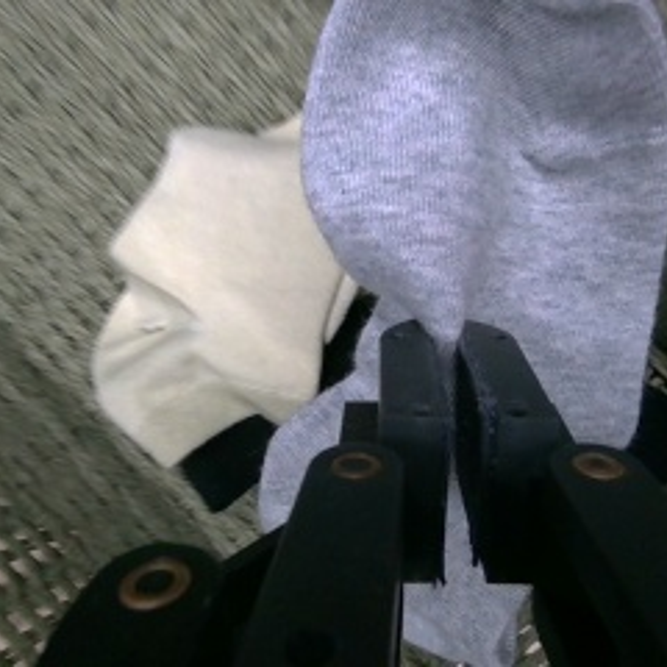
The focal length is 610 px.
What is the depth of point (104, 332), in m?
0.214
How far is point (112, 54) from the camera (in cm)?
21.2
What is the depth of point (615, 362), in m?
0.152
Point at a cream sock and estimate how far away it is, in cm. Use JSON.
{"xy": [220, 312], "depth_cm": 18.3}
